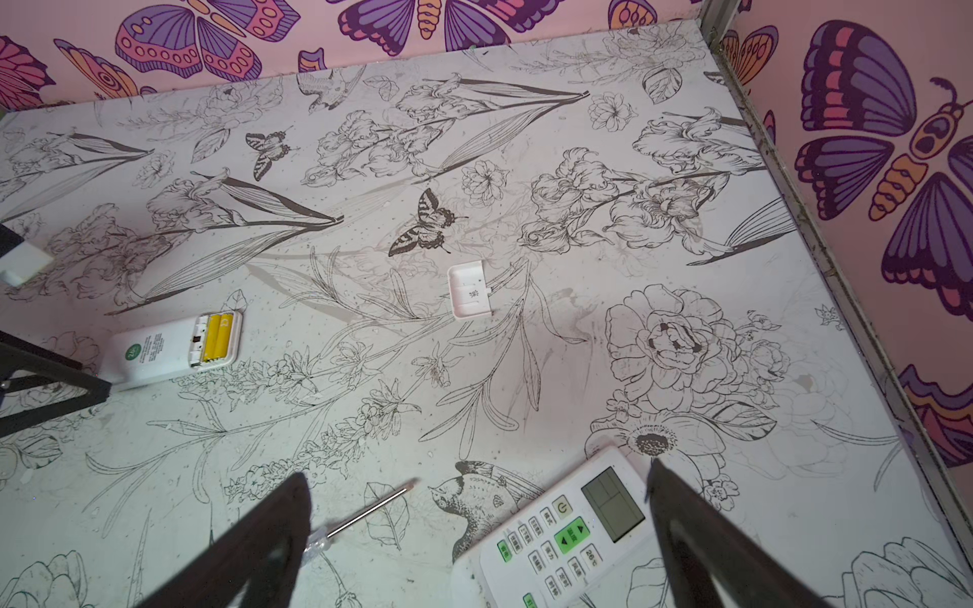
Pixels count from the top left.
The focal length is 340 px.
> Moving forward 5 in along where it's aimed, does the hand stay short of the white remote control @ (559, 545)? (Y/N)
N
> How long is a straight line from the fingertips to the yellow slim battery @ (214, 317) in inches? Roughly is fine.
14
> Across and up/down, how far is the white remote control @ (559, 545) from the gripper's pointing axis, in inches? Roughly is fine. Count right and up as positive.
+2, -6
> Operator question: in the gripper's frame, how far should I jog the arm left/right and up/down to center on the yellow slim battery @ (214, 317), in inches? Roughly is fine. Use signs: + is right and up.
-10, -3
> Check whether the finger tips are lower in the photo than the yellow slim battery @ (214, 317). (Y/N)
Y
